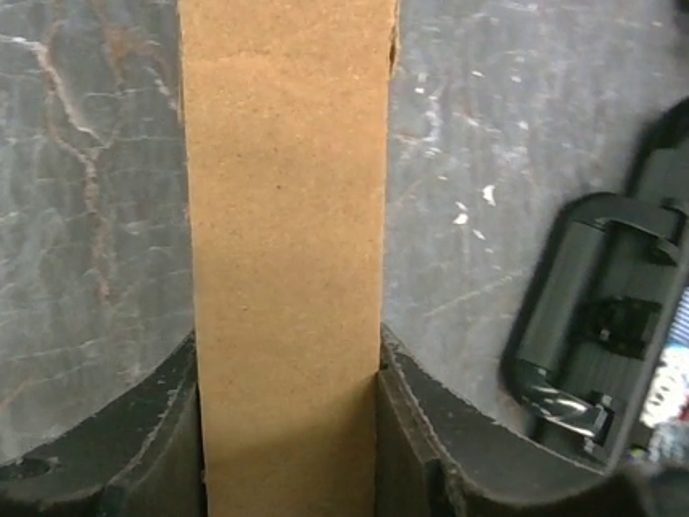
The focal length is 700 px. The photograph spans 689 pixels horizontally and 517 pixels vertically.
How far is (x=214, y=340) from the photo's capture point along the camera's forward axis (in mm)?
107

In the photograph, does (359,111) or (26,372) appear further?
(26,372)

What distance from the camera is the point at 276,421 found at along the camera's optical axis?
11.3 centimetres

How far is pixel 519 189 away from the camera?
1.306ft

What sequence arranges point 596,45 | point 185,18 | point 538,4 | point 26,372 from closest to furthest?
point 185,18
point 26,372
point 538,4
point 596,45

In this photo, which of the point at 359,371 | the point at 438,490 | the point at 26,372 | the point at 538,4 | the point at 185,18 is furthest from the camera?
the point at 538,4

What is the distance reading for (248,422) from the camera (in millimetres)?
112

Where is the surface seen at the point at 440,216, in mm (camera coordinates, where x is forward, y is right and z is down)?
(359, 48, -21)

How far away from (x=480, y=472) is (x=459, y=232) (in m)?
0.303

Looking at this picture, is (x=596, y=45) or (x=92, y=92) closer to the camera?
(x=92, y=92)

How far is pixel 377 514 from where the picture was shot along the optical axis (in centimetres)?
11.8

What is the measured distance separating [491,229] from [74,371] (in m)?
0.234

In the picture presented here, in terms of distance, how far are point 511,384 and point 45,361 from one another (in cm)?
25.6

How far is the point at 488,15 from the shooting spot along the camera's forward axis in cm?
36.4

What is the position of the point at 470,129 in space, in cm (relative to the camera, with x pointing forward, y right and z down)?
(36.5, 6.5, -6.7)

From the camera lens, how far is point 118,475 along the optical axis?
68mm

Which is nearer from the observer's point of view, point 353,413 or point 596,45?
point 353,413

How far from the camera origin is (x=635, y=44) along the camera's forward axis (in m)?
0.458

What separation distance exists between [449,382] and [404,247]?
0.280 feet

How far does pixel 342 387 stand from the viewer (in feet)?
0.371

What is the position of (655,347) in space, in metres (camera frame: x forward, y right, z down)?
(0.399, 0.173, 0.049)

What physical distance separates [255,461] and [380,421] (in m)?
0.022

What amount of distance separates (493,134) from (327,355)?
0.290 meters
